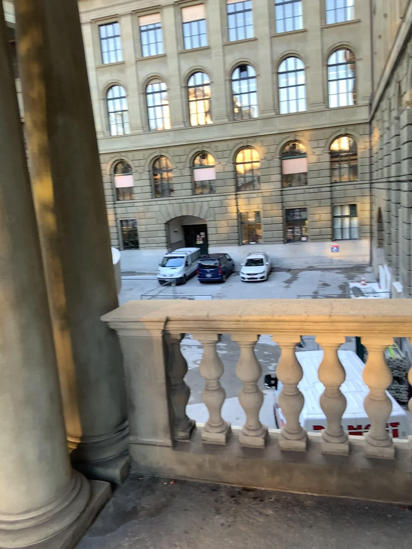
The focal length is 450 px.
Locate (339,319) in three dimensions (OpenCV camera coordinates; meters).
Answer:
(0.67, 0.25, 2.26)

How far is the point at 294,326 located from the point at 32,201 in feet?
4.66

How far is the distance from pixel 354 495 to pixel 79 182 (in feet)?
7.35

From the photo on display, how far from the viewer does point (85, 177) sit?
8.44ft

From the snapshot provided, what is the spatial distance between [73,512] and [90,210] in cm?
158

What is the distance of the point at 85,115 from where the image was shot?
2578 mm

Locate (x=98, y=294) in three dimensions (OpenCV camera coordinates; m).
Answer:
(-0.63, 0.15, 2.68)

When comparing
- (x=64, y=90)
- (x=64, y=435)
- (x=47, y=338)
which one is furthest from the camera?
(x=64, y=90)

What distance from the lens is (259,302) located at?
2420 mm

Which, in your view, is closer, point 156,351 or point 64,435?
point 64,435

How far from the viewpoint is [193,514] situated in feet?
7.67

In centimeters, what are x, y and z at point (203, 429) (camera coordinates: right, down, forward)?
(-1, 94, 266)

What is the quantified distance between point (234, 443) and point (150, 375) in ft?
2.03

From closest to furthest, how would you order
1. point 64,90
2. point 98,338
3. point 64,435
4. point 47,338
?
point 47,338, point 64,435, point 64,90, point 98,338

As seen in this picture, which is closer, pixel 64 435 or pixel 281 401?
pixel 64 435

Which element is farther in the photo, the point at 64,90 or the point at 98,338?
the point at 98,338

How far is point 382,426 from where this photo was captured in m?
2.36

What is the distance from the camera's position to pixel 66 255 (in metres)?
2.61

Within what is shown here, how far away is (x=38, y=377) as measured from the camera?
2.10 metres

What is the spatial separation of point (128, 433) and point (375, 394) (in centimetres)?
149

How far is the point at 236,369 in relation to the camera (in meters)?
2.55

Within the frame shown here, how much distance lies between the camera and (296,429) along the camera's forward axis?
2.54m

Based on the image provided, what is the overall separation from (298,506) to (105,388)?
1.27m
